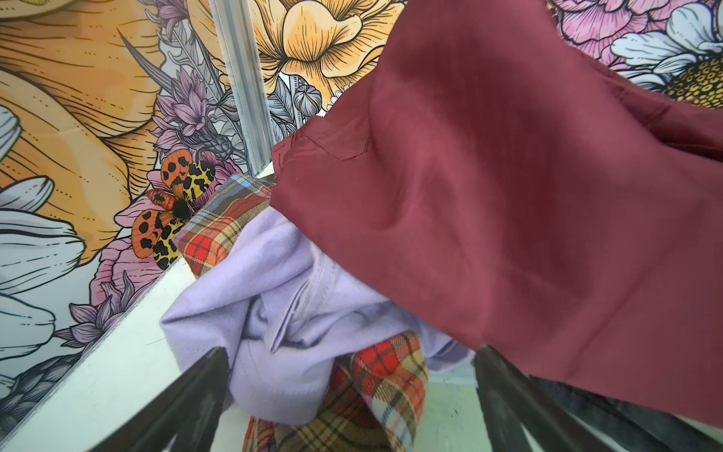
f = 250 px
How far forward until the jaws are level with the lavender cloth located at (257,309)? I'd say 5.7 cm.
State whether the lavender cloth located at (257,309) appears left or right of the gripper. left
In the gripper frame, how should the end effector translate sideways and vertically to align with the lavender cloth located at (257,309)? Move 5.8 cm left and 3.1 cm down.
